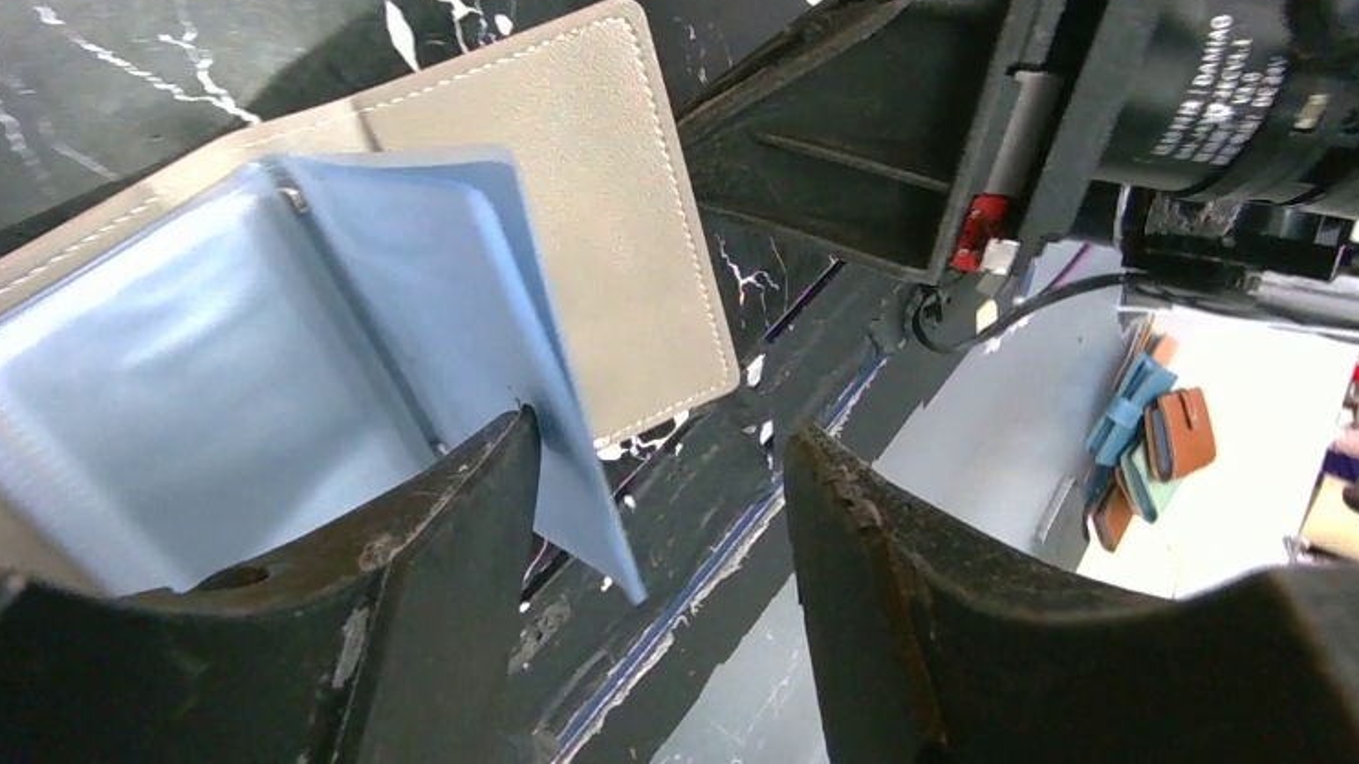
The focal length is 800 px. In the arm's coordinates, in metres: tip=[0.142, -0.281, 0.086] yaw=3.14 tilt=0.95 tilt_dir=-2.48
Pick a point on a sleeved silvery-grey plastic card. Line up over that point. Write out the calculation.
Sleeved silvery-grey plastic card: at (187, 405)
Going straight down, the gripper lands at: (436, 333)
Gap right in the image: about -0.060 m
Gap up in the image: about 0.004 m
Image right, in the arm's axes = (cos(yaw), sin(yaw)) = (cos(3.14), sin(3.14)) = (-1.000, 0.002)
Image up, in the arm's axes = (-sin(yaw), cos(yaw)) = (-0.002, -1.000)
Move = gap right * image right + gap up * image up = -0.060 * (-1.000, 0.002) + 0.004 * (-0.002, -1.000) = (0.060, -0.004) m
New position = tip + move = (0.142, -0.281) + (0.060, -0.004) = (0.202, -0.285) m
Distance to move = sqrt(0.060^2 + (-0.004)^2) = 0.060 m
Lined up already (within 0.02 m)? 0.060 >= 0.02, so no
